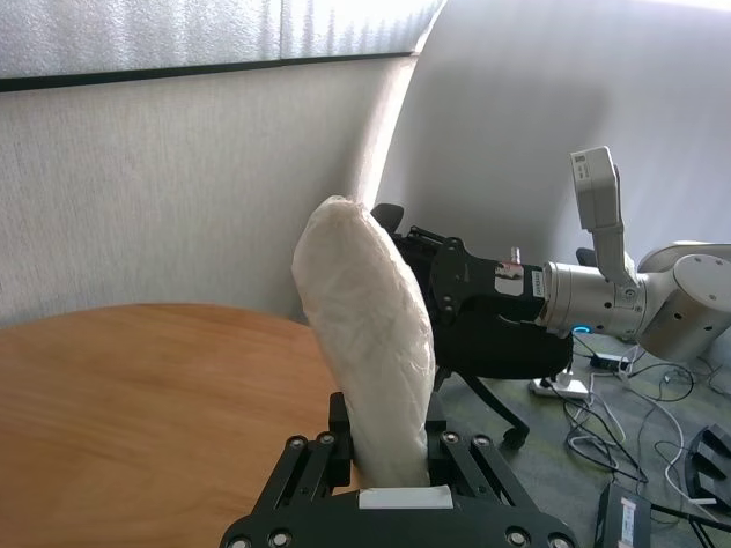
Q: Taking depth into account, what's the distance between the point at (549, 17) and the bag at (369, 332)? Answer in a sentence.
A: A string stretched from the point at (549, 17) to the bag at (369, 332) would measure 131.3 cm.
Q: Is the bag at (369, 332) in front of the point at (106, 423), as seen from the camera? Write 1 for yes and 0 for no.
A: 1
Q: Is the point at (549, 17) less than 90 cm out from the lens? Write 1 for yes and 0 for no.
A: 0
Q: Need to know if the point at (353, 180) is further from the camera than the point at (205, 305). Write 1 for yes and 0 for no.
A: 1
Q: Depth reading at the point at (89, 515)? Answer in a sentence.
A: The distance between the camera and the point at (89, 515) comes out to 32.9 cm.
